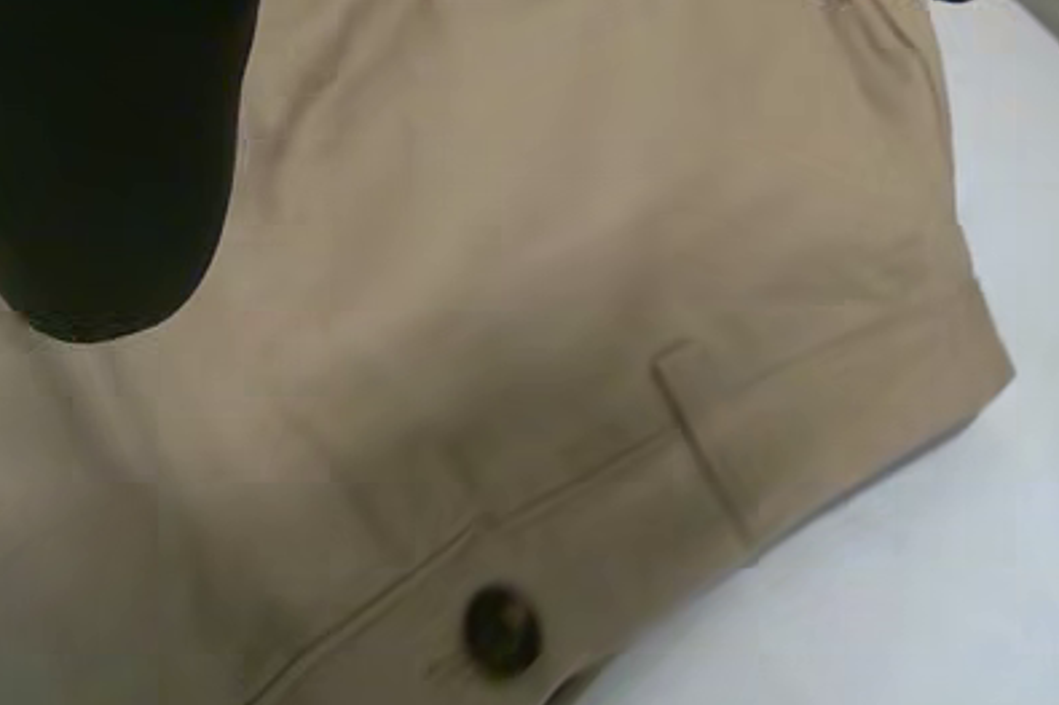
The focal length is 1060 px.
Operator: How far are the button at (502, 631) and the beige cloth at (585, 288) from each other?
Robot: A straight line from the button at (502, 631) to the beige cloth at (585, 288) would be 109 millimetres long.
Operator: Which would the camera see as farther away: the button or the beige cloth?
Robot: Depth comparison of the button and the beige cloth: the farther is the beige cloth.
Operator: I'm about to grab the button. How wide is it?
Robot: The real-world width of the button is close to 18 millimetres.
